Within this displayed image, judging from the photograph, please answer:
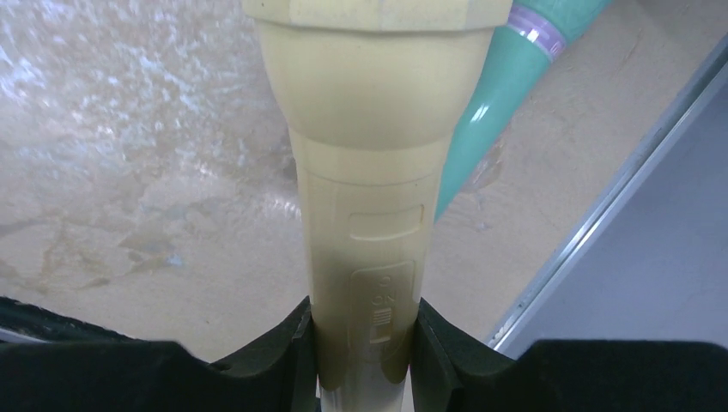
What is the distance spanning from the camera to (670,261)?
26.1 centimetres

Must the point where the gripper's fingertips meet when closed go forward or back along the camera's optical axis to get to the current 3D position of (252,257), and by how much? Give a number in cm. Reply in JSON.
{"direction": "forward", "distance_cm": 7.2}

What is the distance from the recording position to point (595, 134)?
0.727ft

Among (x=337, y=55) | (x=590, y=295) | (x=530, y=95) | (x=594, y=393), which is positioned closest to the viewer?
(x=594, y=393)

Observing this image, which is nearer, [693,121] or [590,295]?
[693,121]

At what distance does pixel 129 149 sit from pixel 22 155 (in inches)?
1.92

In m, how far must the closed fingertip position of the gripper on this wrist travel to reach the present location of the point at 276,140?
0.100

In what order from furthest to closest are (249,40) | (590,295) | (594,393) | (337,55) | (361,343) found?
(590,295) > (249,40) > (361,343) > (337,55) > (594,393)

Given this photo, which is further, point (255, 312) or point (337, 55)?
point (255, 312)

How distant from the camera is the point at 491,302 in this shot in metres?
0.260

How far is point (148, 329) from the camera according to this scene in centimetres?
22.6

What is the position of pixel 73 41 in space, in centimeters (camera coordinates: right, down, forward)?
(-13.4, -7.6, 16.6)

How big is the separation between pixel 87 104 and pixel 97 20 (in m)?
0.038

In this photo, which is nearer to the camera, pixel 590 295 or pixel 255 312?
pixel 255 312

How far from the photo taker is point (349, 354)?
0.102 m

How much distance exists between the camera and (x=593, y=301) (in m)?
0.270

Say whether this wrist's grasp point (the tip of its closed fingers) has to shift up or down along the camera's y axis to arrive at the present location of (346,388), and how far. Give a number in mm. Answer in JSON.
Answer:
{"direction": "down", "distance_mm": 18}

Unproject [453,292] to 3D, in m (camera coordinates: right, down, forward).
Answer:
(0.056, 0.055, 0.251)

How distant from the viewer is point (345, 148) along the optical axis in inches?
2.68

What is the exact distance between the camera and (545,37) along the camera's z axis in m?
0.157

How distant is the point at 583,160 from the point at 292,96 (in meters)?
0.218

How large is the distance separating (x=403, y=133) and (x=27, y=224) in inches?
8.86

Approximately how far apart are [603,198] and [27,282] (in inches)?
13.75

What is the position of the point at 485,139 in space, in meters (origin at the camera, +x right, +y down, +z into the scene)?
(0.054, -0.034, 0.176)

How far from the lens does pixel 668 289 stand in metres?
0.270

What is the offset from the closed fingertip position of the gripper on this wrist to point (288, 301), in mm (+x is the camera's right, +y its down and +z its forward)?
(-50, 21, 88)
